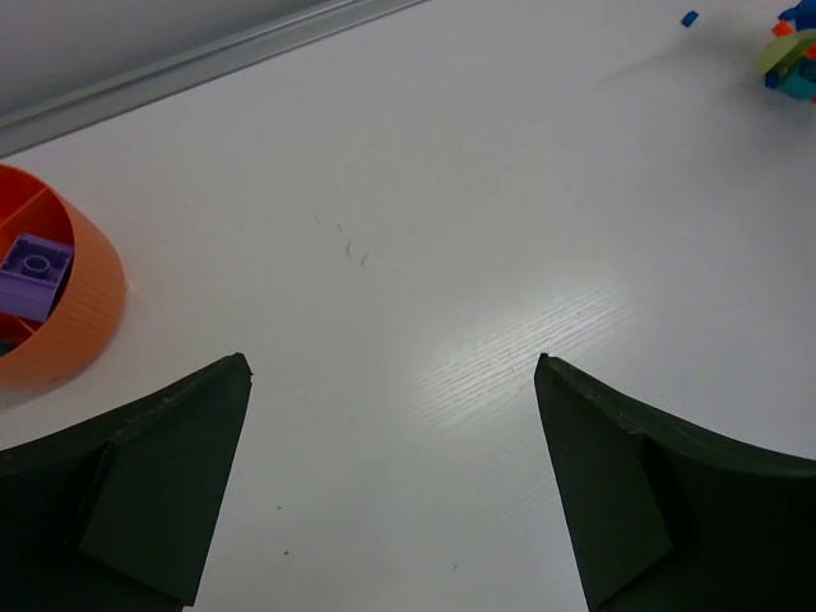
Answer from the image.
**How much lateral travel brings the tool tip in line with the orange bowl at (58,347)?**
left: 23.5 cm

**Relative to the TCP, is the purple brick at (35,264) off to the right? Return a boolean.**
false

**From the fingertips, how far forward (along the gripper axis) is the orange bowl at (58,347)?**
around 11.6 cm

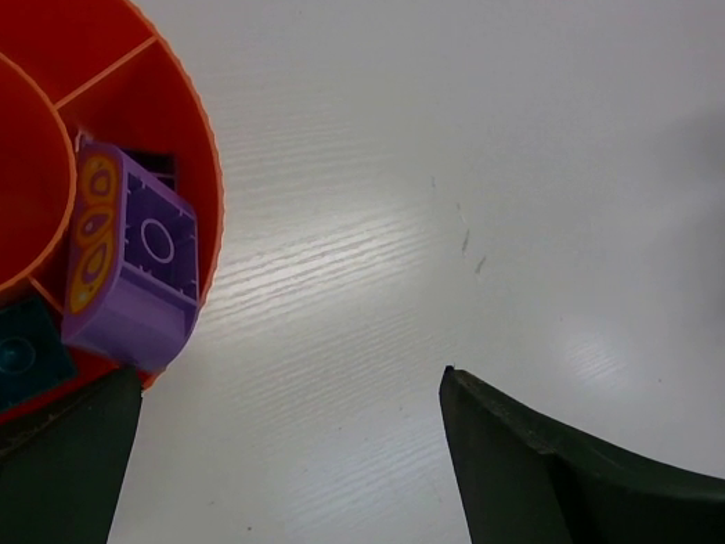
**How much lateral travel brings the tool tip in line with the blue lego at (10,355)?**
left: 8.4 cm

**From the fingertips, how far forward (along the gripper axis) is the blue lego at (10,355)?**
around 1.4 cm

